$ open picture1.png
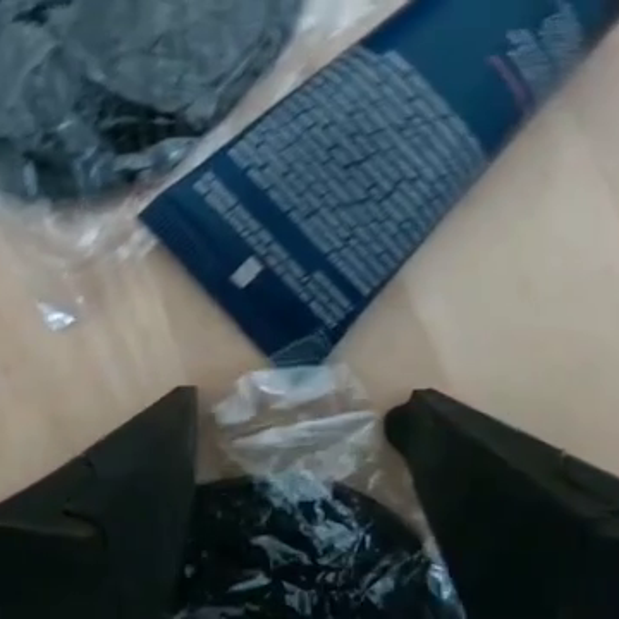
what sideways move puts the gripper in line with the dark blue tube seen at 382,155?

1.2 cm right, approximately.

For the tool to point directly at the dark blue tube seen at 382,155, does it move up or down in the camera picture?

The answer is up.

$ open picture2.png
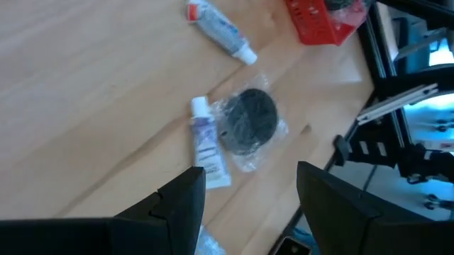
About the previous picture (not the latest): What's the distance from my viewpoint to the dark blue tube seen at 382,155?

Close to 9.1 cm.

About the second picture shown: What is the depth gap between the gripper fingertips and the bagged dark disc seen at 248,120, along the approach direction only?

17.5 cm from the fingertips.

